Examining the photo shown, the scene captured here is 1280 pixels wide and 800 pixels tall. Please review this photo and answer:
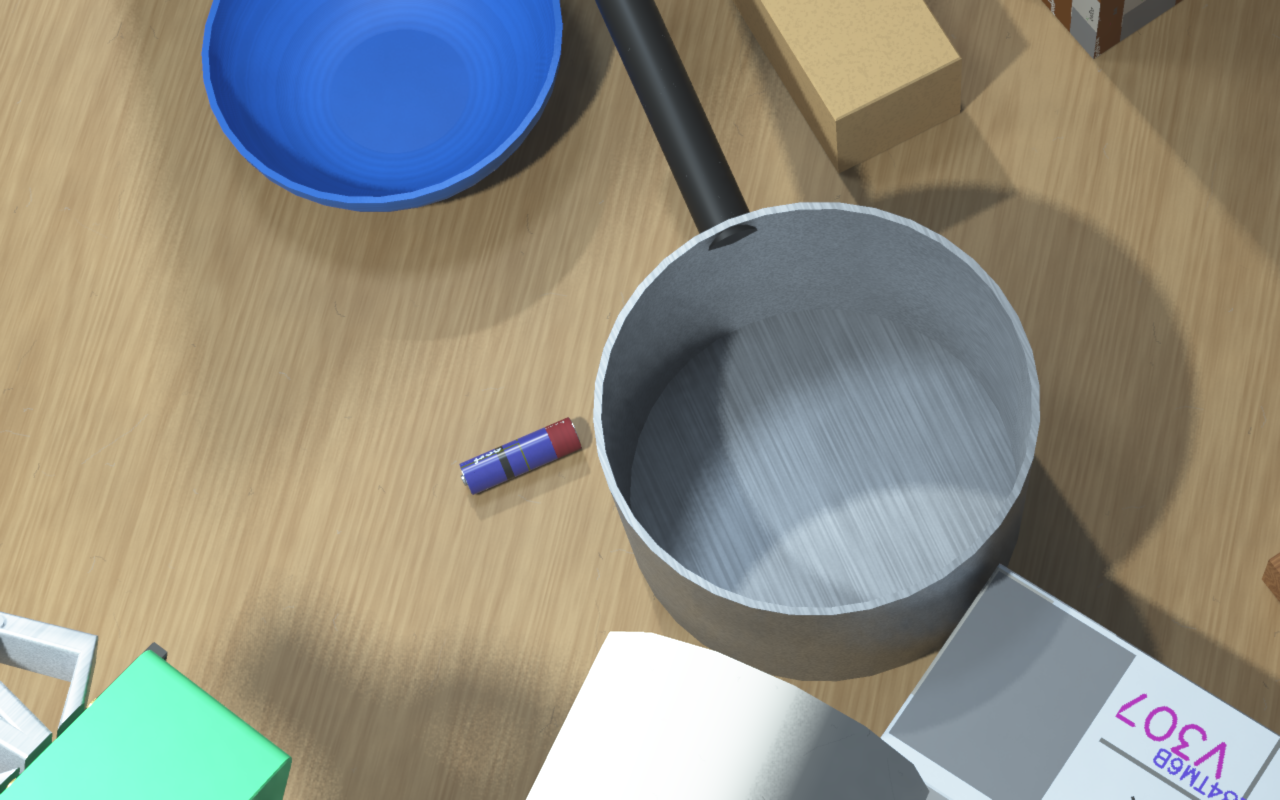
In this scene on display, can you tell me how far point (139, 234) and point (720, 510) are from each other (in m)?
0.290

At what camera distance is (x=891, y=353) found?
114.5 centimetres

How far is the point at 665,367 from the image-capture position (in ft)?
3.725

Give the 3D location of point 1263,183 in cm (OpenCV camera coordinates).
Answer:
(26.5, -9.2, 116.3)

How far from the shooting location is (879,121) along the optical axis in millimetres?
1158

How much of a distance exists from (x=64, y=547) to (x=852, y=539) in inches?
13.01

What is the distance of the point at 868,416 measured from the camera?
1.135m

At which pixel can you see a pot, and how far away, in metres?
[807, 413], 1.138 metres

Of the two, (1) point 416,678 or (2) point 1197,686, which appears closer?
(2) point 1197,686

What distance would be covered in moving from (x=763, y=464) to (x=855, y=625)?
124 millimetres

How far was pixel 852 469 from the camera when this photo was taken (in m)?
1.127

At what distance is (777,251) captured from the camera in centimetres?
110.4

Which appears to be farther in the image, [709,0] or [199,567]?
[709,0]

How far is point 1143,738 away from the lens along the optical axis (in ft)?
3.336

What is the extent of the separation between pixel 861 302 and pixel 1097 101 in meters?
0.144

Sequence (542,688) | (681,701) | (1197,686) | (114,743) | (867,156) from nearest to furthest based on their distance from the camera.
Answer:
(681,701) < (114,743) < (1197,686) < (542,688) < (867,156)

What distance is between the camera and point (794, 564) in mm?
1114

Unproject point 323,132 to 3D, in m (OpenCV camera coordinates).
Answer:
(-0.140, -0.118, 1.209)

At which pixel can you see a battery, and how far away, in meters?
(520, 456), 1.132 meters
